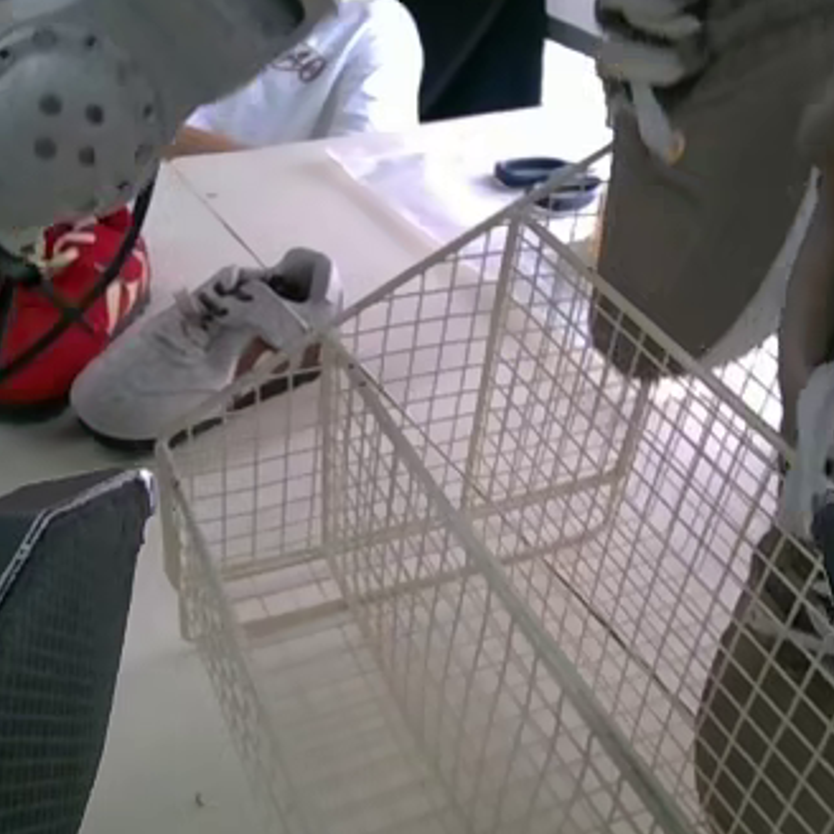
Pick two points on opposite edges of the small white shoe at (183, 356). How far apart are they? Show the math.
Real size ≈ 15.1 cm
Edges: (85, 427), (325, 255)
Size in the image = sqrt((325 - 85)^2 + (427 - 255)^2) = 295 px
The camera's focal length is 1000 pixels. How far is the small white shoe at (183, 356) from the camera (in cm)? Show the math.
Distance from the camera = focal length * real size / size in the image = 1000 * 15.1 / 295 = 51.2 cm
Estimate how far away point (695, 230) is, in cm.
26.9
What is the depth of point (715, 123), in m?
0.254
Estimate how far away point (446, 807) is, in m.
0.368
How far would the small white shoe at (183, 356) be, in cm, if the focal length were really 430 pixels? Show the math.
Distance from the camera = focal length * real size / size in the image = 430 * 15.1 / 295 = 22.0 cm
